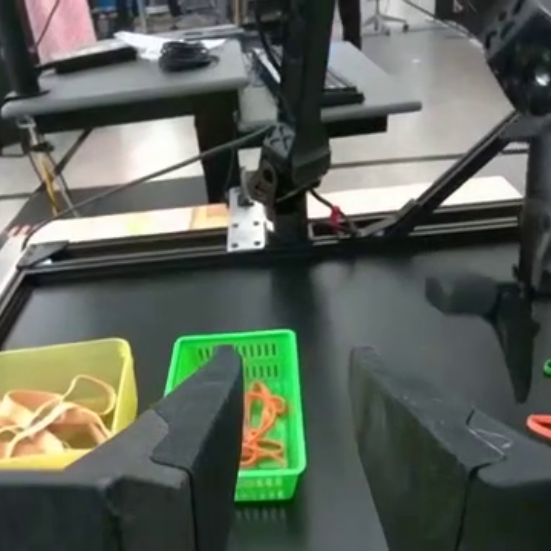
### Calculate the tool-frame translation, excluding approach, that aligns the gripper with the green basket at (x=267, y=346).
Right: 0.2 cm, down: 16.6 cm.

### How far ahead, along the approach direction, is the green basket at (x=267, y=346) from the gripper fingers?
32.8 cm.

